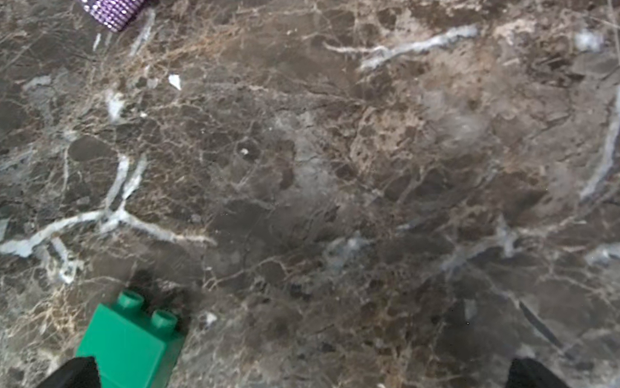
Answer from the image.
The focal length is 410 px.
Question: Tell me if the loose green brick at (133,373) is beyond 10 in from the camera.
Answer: Nope.

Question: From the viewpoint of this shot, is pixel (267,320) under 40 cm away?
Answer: Yep.

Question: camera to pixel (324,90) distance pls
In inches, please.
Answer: 6.6

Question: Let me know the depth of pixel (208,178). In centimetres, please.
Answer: 17.2

